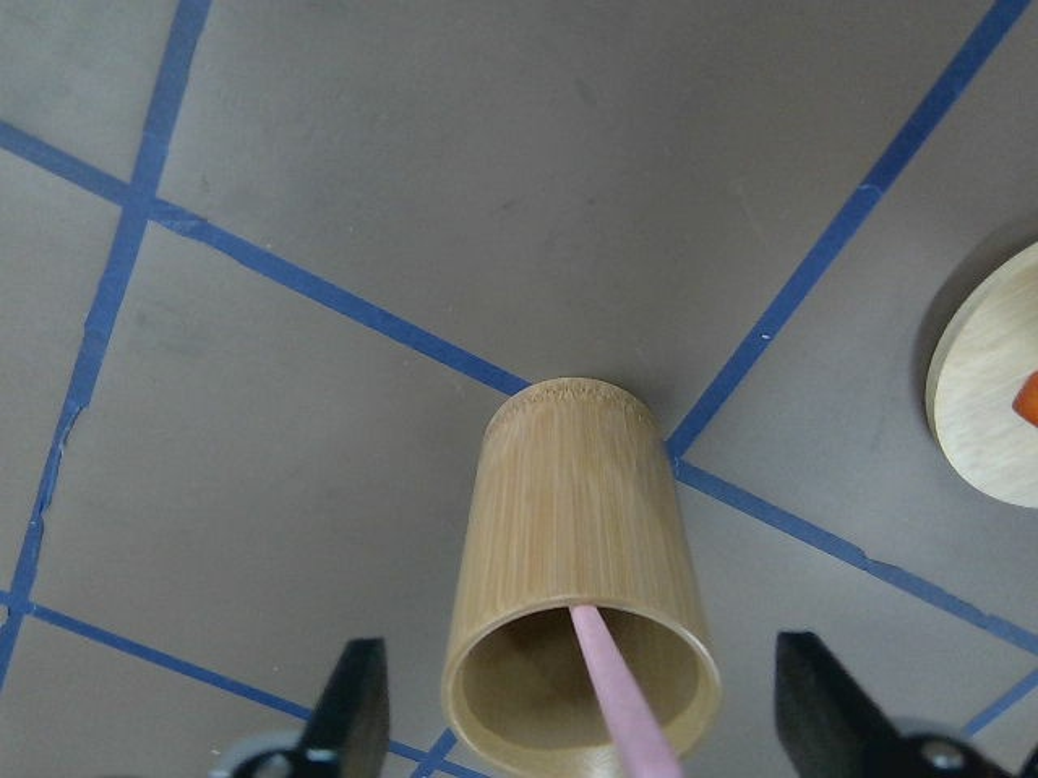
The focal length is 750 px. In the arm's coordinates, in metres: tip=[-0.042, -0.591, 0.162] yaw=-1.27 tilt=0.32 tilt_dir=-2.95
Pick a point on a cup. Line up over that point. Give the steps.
Cup: at (574, 522)
Spot straight below the gripper: (577, 660)
Error right in the image: about 0.002 m
Error up in the image: about -0.013 m, ignoring height (the point only appears above the landing spot because of the viewpoint)
Image right, in the arm's axes = (cos(yaw), sin(yaw)) = (cos(-1.27), sin(-1.27)) = (0.296, -0.955)
Image up, in the arm's axes = (-sin(yaw), cos(yaw)) = (0.955, 0.296)
Move = error right * image right + error up * image up = 0.002 * (0.296, -0.955) + (-0.013) * (0.955, 0.296) = (-0.012, -0.006) m
New position = tip + move = (-0.042, -0.591) + (-0.012, -0.006) = (-0.054, -0.597) m
Length of the move = sqrt((-0.012)^2 + (-0.006)^2) = 0.013 m
Lined up already (within 0.02 m)? 0.013 < 0.02, so yes
